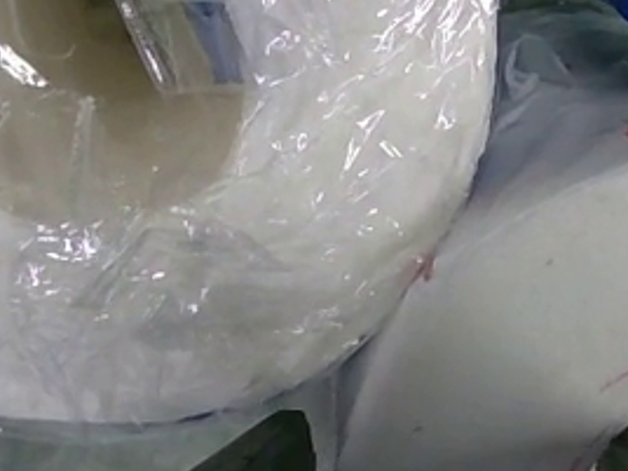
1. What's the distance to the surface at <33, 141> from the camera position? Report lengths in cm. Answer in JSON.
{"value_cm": 12.4}
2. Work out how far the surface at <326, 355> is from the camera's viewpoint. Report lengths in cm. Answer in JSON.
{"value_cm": 13.2}
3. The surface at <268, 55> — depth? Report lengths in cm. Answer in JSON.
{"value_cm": 11.7}
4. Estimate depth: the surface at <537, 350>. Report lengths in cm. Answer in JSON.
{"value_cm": 12.2}
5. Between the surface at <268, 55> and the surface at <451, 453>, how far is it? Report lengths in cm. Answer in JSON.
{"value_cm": 5.9}
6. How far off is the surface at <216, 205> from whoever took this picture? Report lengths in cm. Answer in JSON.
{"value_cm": 12.5}
